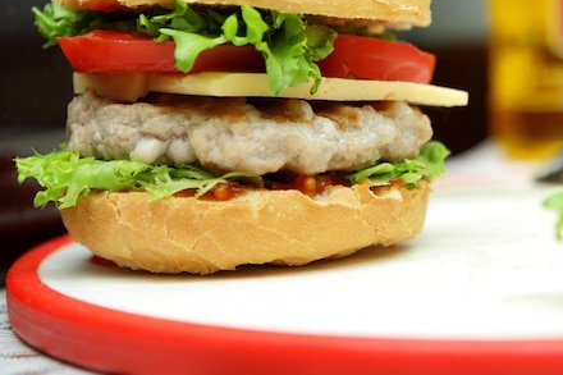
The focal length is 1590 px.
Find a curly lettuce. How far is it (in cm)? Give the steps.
Location: (172, 181)
Endpoints: (18, 181), (444, 169)
Span in pixels = √((444 − 18)² + (181 − 169)²) = 426 px
True span ≈ 11.1 cm
Depth = focal length × true span / span in pixels = 1590 × 11.1 / 426 = 41.4 cm
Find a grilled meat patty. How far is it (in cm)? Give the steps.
Location: (246, 133)
Endpoints: (69, 128), (430, 136)
Span in pixels = √((430 − 69)² + (136 − 128)²) = 361 px
True span ≈ 9.5 cm
Depth = focal length × true span / span in pixels = 1590 × 9.5 / 361 = 41.8 cm
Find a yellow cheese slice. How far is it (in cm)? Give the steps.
Location: (261, 87)
Endpoints: (73, 83), (465, 95)
Span in pixels = √((465 − 73)² + (95 − 83)²) = 392 px
True span ≈ 10.5 cm
Depth = focal length × true span / span in pixels = 1590 × 10.5 / 392 = 42.6 cm
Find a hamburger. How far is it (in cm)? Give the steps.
Location: (238, 100)
Endpoints: (69, 104), (465, 100)
Span in pixels = √((465 − 69)² + (104 − 100)²) = 396 px
True span ≈ 10.3 cm
Depth = focal length × true span / span in pixels = 1590 × 10.3 / 396 = 41.4 cm
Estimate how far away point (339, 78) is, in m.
0.43
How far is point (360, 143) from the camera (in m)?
0.43
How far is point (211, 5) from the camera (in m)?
0.41
